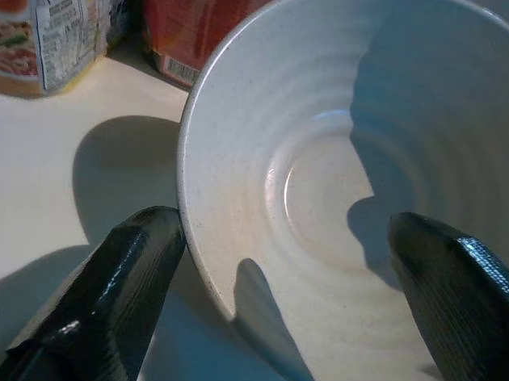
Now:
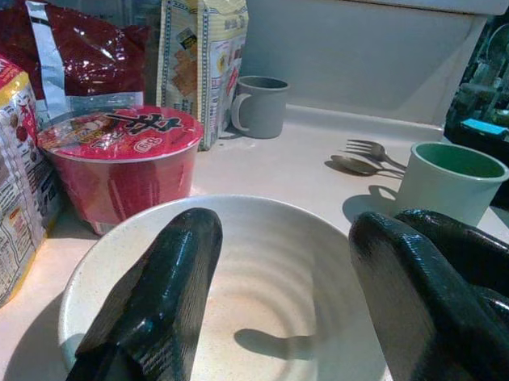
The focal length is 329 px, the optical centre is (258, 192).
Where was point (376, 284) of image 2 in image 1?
on the gripper
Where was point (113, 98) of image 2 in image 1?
out of view
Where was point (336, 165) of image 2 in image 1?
hidden
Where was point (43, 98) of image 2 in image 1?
out of view
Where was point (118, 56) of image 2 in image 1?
out of view
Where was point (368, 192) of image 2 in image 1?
hidden
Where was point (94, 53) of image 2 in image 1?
out of view
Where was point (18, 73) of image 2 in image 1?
out of view
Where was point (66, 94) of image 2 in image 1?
out of view
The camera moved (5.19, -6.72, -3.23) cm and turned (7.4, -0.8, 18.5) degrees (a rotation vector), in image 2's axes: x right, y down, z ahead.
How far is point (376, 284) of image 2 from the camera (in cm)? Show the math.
In image 1: it moves with the camera, so can't triangulate
Estimated depth ≈ 8.5 cm
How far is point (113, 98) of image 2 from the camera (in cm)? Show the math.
In image 1: out of view, so can't triangulate
Estimated depth ≈ 33.2 cm
